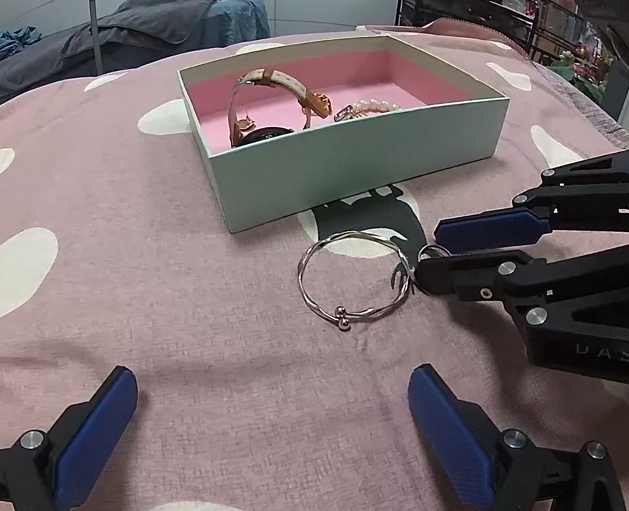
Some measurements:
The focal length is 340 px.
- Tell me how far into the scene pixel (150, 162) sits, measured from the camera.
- The distance from the camera to pixel (150, 162) is 8.2 in.
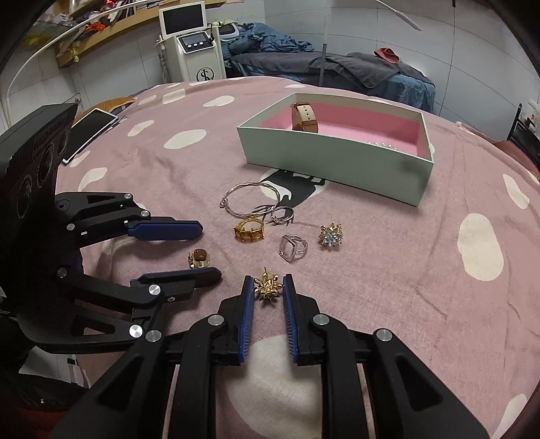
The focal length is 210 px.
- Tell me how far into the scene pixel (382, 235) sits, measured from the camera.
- The distance from the camera to pixel (382, 235) is 5.6 in.
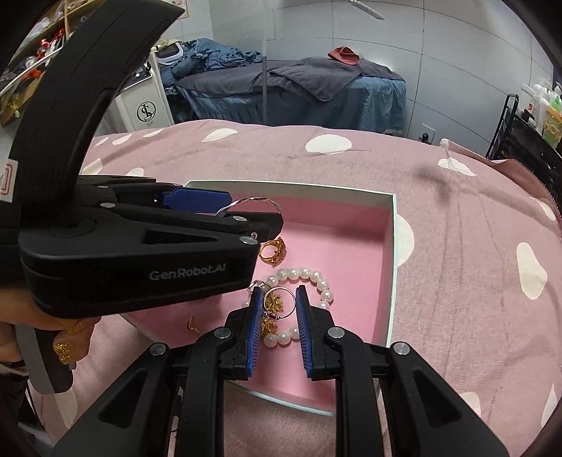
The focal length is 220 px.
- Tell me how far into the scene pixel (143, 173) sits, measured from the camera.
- The distance from the camera to pixel (143, 173) is 12.5 in.
